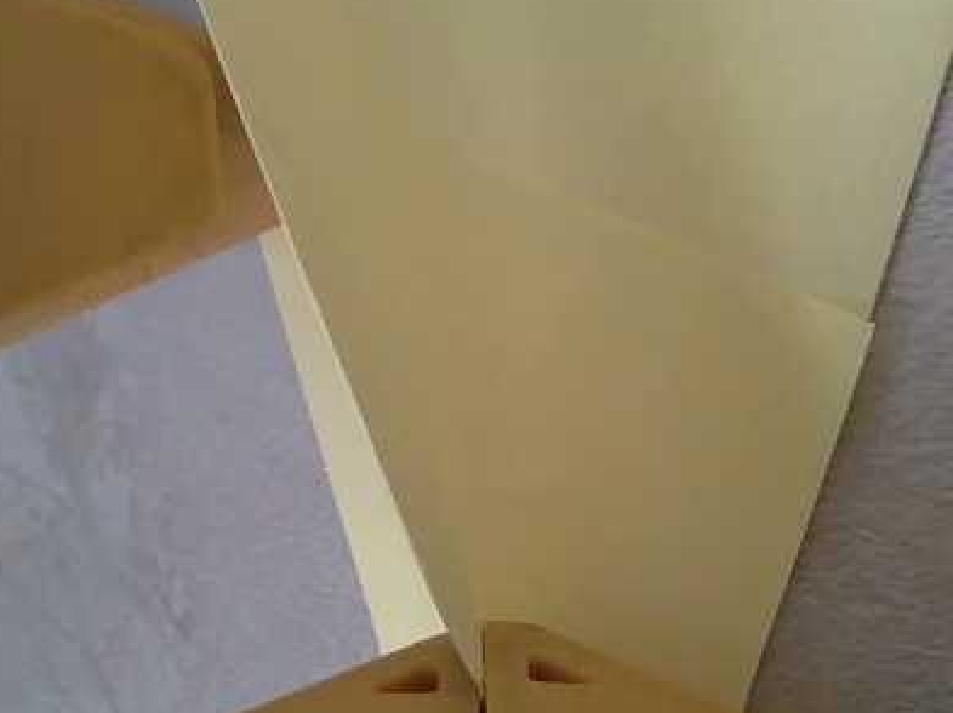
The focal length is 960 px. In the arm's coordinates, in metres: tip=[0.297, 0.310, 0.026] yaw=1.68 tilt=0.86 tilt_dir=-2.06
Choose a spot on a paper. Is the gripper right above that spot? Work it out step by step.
Paper: at (588, 30)
Where the gripper would land: (564, 641)
Offset right in the picture ≈ 0.004 m
Offset up in the picture ≈ 0.064 m
Picture right, in the arm's axes = (cos(yaw), sin(yaw)) = (cos(1.68), sin(1.68)) = (-0.109, 0.994)
Picture up, in the arm's axes = (-sin(yaw), cos(yaw)) = (-0.994, -0.109)
Move = offset right × picture right + offset up × picture up = 0.004 × (-0.109, 0.994) + 0.064 × (-0.994, -0.109) = (-0.064, -0.003) m
Goal = tip + move = (0.297, 0.310) + (-0.064, -0.003) = (0.233, 0.307) m
Distance to move = √((-0.064)² + (-0.003)²) = 0.064 m
Lined up (within 0.02 m)? 0.064 ≥ 0.02, so no
